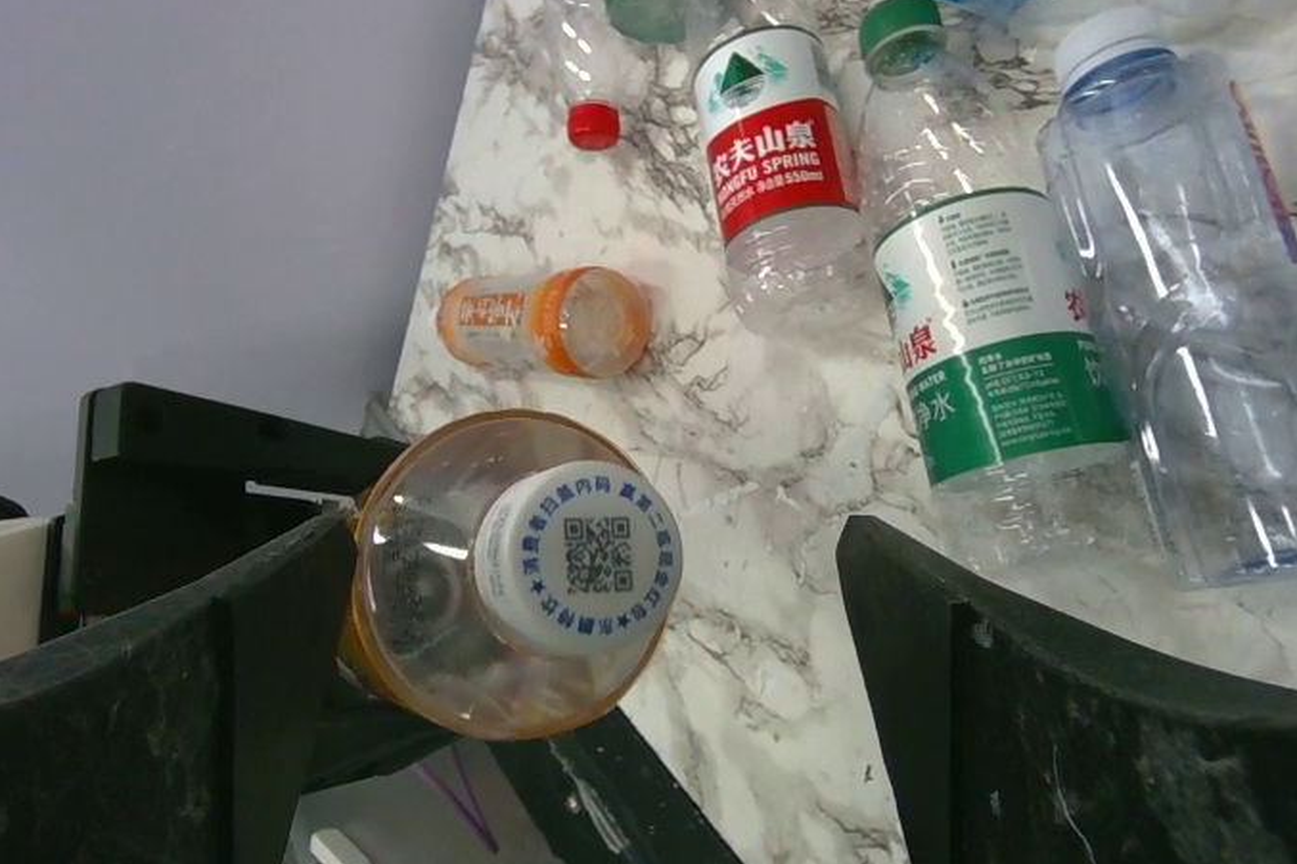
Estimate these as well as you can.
Q: How broad is the orange bottle @ <564, 324>?
A: About 5.4 centimetres, judging by the image.
Q: How far would I have to move to get from the orange bottle @ <564, 324> to the blue-labelled bottle @ <1274, 506> in a straight line?
A: Somewhere around 33.0 centimetres.
Q: Need depth of the orange bottle @ <564, 324> from the camera.
A: Its depth is about 46.5 centimetres.
